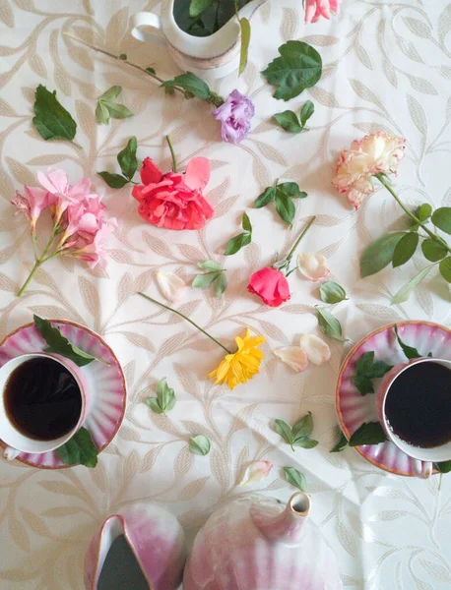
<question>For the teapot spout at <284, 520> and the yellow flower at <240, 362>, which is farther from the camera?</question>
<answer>The yellow flower, by depth.</answer>
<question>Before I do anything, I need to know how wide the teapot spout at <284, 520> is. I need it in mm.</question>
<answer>Around 29 millimetres, I'd say.</answer>
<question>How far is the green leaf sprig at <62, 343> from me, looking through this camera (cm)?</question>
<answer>It's roughly 71.8 centimetres from the lens.</answer>
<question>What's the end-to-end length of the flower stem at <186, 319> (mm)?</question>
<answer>It comes to about 117 millimetres.</answer>
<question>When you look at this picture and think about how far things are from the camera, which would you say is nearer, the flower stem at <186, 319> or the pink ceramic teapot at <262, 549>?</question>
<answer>The pink ceramic teapot, I think.</answer>
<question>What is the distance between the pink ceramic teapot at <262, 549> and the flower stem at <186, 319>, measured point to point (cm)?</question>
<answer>The distance is about 24.5 centimetres.</answer>
